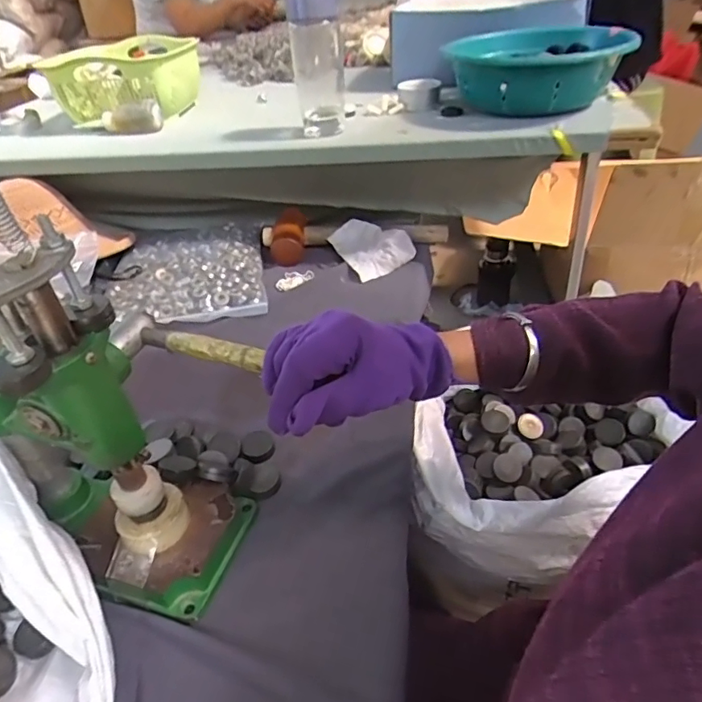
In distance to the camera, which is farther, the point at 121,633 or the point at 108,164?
the point at 108,164

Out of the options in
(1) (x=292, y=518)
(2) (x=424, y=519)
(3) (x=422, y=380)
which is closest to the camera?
(3) (x=422, y=380)

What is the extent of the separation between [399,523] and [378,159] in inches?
19.63

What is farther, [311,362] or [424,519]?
[424,519]

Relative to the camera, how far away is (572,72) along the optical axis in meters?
0.686

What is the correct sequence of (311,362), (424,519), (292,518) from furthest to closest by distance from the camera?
(424,519) > (292,518) > (311,362)

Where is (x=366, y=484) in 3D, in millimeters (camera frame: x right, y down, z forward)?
(15, 128, 514)

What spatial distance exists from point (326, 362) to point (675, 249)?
37.54 inches

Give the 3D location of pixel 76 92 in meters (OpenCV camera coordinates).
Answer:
(-0.465, -0.438, 0.905)

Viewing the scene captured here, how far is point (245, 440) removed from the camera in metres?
0.558

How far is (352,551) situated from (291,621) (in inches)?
2.97

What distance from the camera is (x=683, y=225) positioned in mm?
972

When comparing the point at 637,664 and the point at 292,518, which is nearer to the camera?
the point at 637,664

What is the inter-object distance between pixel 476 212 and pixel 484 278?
0.660m

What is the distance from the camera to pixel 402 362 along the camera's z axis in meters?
0.366

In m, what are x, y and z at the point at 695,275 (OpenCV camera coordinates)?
(0.688, -0.150, 1.066)

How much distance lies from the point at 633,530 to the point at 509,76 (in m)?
0.619

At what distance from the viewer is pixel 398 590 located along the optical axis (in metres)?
0.434

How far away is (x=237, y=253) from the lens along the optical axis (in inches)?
32.88

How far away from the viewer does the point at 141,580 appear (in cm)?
42.2

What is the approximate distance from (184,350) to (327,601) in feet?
0.764

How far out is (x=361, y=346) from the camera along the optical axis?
1.152 feet

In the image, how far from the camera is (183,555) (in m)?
0.439
